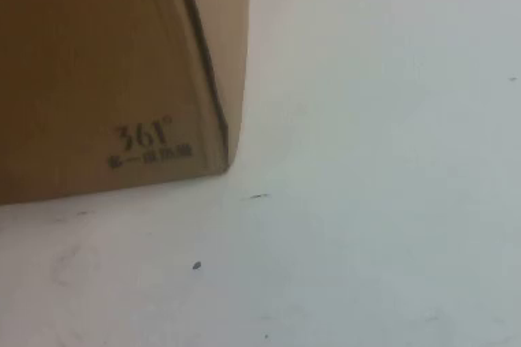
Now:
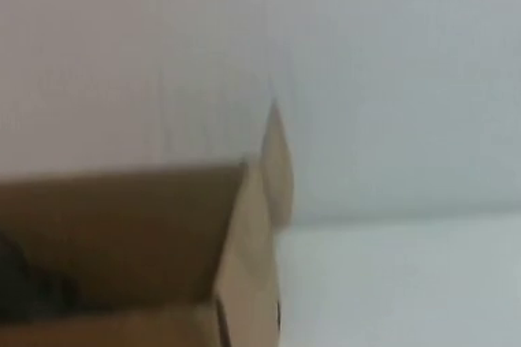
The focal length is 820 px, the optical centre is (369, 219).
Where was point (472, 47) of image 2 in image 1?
out of view
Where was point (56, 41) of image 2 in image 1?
out of view
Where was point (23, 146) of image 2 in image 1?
out of view
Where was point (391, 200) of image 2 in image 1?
out of view
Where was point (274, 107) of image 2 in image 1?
out of view
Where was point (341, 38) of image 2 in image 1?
out of view
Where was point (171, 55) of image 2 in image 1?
out of view
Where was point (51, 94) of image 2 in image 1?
out of view
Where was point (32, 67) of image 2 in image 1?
out of view
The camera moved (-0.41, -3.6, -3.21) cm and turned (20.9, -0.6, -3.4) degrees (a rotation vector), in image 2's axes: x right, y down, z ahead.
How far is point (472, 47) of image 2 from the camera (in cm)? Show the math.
Same point in image 1: out of view, so can't triangulate
Depth: about 73.1 cm
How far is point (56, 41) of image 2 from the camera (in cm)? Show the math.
Same point in image 1: out of view, so can't triangulate
Depth: about 73.5 cm
